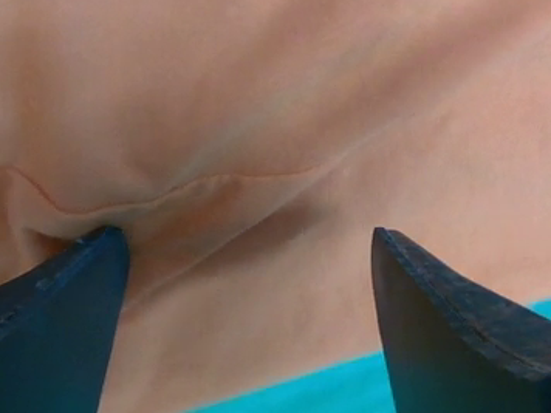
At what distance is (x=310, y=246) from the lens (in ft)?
0.56

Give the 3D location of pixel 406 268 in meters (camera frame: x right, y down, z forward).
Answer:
(0.025, 0.012, 0.115)

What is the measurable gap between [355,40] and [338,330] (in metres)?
0.09

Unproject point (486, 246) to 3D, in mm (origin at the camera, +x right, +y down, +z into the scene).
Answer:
(66, 12, 190)

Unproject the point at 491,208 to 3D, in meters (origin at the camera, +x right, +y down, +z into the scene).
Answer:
(0.065, 0.000, 0.183)

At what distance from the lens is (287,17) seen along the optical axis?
0.449 feet

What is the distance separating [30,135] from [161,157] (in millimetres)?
29

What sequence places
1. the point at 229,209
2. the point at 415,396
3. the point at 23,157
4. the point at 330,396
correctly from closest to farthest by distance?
the point at 415,396
the point at 23,157
the point at 229,209
the point at 330,396

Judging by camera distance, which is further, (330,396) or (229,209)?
(330,396)

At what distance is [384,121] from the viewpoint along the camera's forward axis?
15.5 cm

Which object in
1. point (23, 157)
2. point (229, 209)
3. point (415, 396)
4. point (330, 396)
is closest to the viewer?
point (415, 396)

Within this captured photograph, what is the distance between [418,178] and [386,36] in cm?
4.5

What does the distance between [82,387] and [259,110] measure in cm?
7.1

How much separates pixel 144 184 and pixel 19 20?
45mm

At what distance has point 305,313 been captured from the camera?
0.18 meters

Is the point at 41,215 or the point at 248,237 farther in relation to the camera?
the point at 248,237

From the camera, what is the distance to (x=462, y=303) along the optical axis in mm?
95

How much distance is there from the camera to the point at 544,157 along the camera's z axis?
0.18 m

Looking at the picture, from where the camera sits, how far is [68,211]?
0.14m

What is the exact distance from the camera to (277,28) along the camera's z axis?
0.449ft

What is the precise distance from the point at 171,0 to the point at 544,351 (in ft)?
0.32

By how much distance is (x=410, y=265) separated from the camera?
0.377 feet
